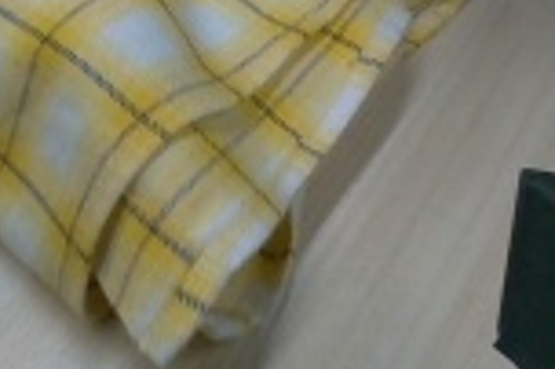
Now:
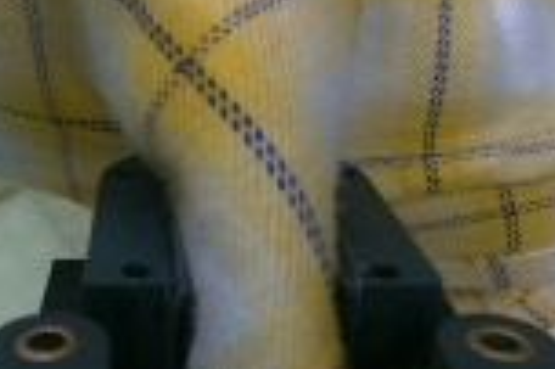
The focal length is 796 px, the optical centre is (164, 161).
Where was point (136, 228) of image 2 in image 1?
on the gripper
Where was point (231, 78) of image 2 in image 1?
moved
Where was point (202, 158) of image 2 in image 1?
moved
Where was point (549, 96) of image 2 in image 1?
moved
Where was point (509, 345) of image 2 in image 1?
on the gripper
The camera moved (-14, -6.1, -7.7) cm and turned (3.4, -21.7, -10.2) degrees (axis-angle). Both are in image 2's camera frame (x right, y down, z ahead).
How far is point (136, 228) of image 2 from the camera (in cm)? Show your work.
Same point in image 1: it moves with the camera, so can't triangulate
Estimated depth: about 8.1 cm
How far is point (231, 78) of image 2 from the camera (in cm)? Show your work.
Same point in image 1: it moved, so can't triangulate
Estimated depth: about 7.5 cm
